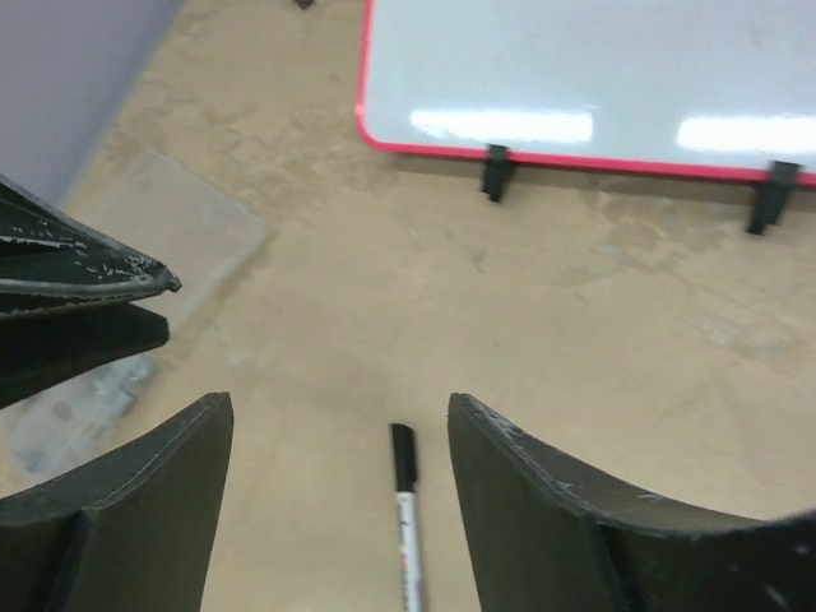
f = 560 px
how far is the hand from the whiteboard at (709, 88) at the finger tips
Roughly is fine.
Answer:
0.28 metres
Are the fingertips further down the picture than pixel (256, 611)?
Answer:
no
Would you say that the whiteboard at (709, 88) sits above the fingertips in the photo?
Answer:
yes
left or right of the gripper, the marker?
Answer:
right
